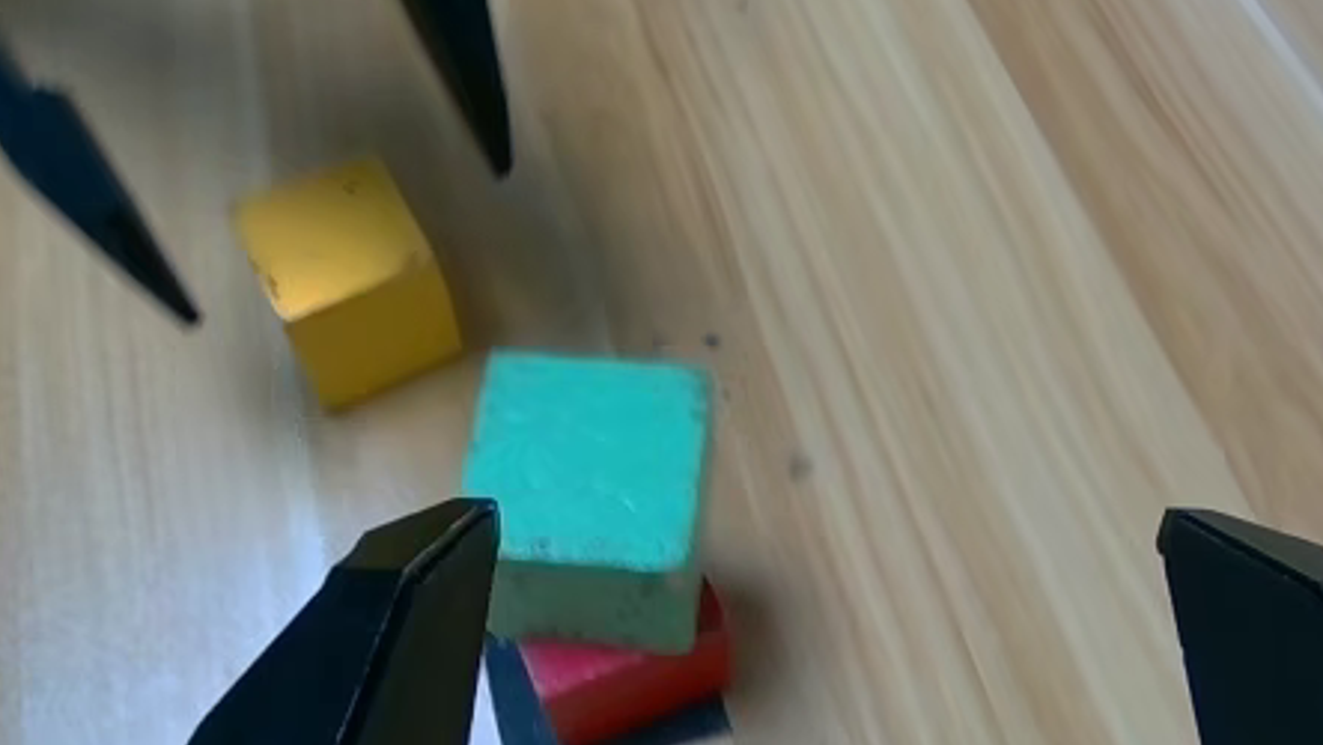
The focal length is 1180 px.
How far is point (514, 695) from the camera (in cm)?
26.2
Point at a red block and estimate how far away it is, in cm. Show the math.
Location: (600, 695)
Opposite edges: (540, 700), (724, 639)
Size in the image = √((724 − 540)² + (700 − 639)²) = 194 px
Real size ≈ 3.8 cm
Depth = focal length × real size ÷ size in the image = 1180 × 3.8 ÷ 194 = 23.1 cm
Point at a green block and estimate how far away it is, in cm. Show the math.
Location: (585, 445)
Opposite edges: (573, 635), (595, 362)
Size in the image = √((595 − 573)² + (635 − 362)²) = 274 px
Real size ≈ 5.2 cm
Depth = focal length × real size ÷ size in the image = 1180 × 5.2 ÷ 274 = 22.4 cm
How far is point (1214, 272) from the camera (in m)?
0.32
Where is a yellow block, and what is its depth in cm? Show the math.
Location: (335, 242)
Opposite edges: (307, 181), (397, 378)
Size in the image = √((397 − 307)² + (378 − 181)²) = 217 px
Real size ≈ 5.3 cm
Depth = focal length × real size ÷ size in the image = 1180 × 5.3 ÷ 217 = 28.8 cm
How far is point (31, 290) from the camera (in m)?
0.32
